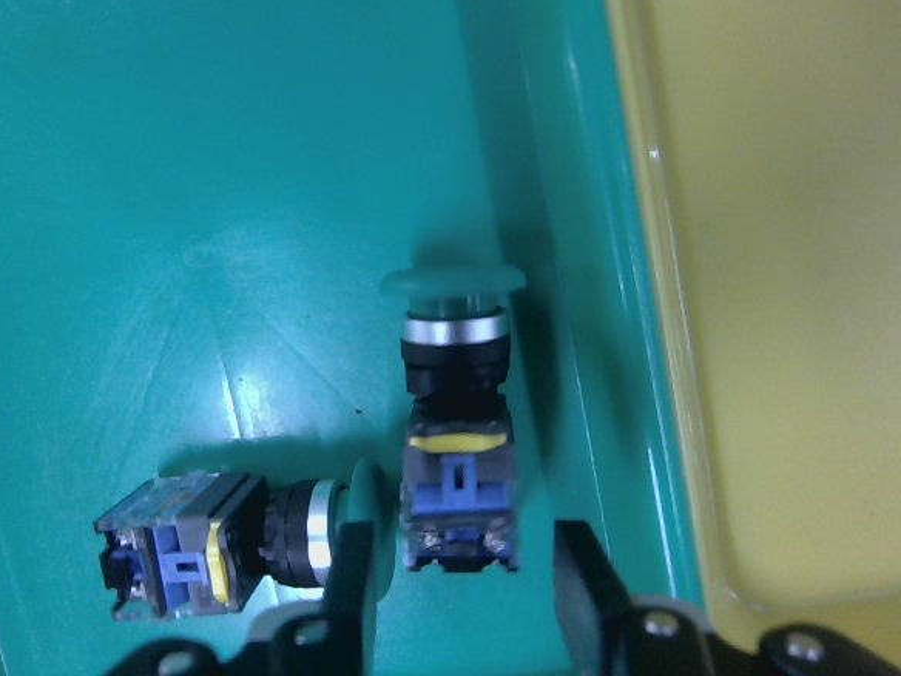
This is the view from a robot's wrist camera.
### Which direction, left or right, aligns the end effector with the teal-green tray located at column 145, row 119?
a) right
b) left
b

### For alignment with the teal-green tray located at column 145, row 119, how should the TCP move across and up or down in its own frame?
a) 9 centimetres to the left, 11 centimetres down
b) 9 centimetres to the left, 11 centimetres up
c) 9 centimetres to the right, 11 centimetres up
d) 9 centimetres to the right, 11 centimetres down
b

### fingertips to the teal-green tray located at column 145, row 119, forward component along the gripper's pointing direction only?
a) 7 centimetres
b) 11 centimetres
a

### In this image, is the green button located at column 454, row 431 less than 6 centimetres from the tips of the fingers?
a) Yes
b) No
a

